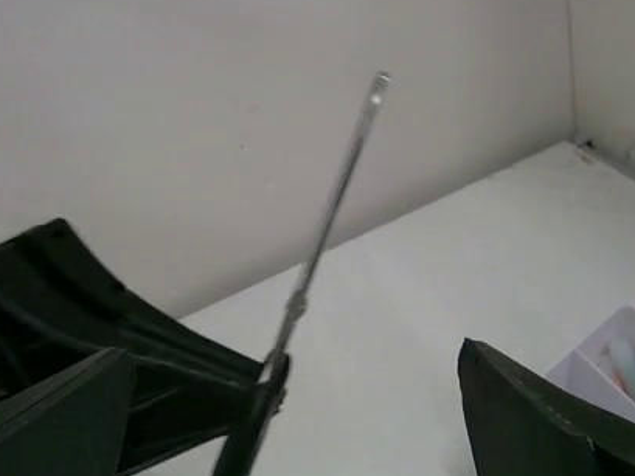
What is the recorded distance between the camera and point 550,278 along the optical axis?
673 mm

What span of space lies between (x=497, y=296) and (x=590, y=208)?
180 mm

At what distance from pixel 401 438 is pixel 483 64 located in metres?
0.490

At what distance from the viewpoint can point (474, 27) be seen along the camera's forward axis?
769 mm

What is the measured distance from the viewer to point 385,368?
2.090 ft

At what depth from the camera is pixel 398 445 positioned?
56.1cm

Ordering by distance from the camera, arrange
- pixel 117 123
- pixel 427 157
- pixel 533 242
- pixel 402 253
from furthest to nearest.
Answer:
pixel 427 157, pixel 402 253, pixel 533 242, pixel 117 123

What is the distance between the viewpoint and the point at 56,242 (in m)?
0.249

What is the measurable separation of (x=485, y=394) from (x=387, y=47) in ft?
2.196

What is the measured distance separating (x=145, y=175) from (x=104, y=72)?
0.123 metres

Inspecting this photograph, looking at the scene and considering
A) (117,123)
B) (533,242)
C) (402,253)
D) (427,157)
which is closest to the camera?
(117,123)

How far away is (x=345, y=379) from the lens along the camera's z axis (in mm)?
641

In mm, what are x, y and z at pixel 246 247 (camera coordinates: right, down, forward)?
(-93, 13, 804)

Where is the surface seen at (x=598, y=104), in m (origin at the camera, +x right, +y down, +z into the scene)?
(0.372, -0.176, 0.822)

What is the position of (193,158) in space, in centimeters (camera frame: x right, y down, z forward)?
(-14.4, -9.1, 72.0)

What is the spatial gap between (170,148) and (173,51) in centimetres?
10.6

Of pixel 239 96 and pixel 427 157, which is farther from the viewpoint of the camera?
pixel 427 157

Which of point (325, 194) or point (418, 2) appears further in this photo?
point (325, 194)

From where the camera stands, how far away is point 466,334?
2.111 ft

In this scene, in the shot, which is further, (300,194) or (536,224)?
(300,194)

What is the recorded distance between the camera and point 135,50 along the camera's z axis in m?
0.640

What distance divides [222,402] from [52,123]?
513mm

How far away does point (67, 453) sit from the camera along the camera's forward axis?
108 millimetres
